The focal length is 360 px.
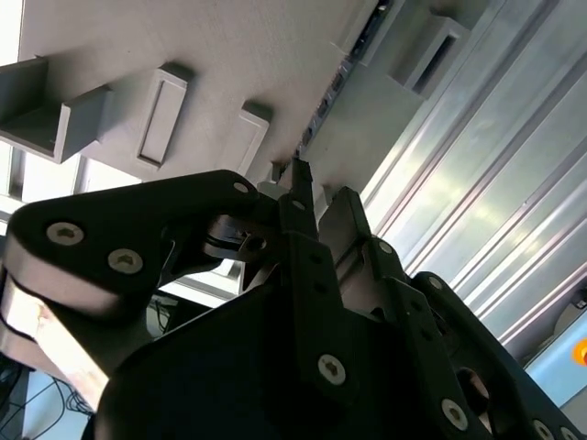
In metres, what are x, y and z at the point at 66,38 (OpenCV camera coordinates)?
(-0.118, -0.093, 0.188)

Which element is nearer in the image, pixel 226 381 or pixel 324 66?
pixel 226 381

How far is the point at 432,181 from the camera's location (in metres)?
0.233

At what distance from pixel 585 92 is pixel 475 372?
0.638 ft

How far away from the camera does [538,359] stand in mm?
279

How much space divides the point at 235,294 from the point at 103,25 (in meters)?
0.198

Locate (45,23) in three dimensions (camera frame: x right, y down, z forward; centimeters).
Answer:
(-12.7, -10.0, 18.5)

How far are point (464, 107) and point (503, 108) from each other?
23 mm

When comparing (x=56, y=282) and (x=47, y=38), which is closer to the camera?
(x=56, y=282)

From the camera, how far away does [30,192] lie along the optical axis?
0.800 feet

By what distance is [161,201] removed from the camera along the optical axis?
3.65 inches

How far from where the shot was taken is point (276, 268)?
0.098 m

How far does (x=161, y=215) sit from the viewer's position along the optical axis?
0.289ft

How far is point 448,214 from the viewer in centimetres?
24.6

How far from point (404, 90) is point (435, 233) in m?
0.106

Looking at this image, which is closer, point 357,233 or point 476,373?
point 476,373

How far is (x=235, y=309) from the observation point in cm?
7.8

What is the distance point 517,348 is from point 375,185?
21.1 centimetres

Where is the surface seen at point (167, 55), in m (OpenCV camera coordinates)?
(-0.066, -0.086, 0.191)

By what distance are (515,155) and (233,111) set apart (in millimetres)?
174

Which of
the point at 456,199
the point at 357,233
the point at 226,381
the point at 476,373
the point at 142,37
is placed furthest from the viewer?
the point at 456,199

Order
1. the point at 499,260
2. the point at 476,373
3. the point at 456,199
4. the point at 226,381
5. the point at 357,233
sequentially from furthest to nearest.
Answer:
the point at 499,260 → the point at 456,199 → the point at 357,233 → the point at 476,373 → the point at 226,381

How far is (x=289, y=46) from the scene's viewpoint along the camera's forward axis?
18.8cm
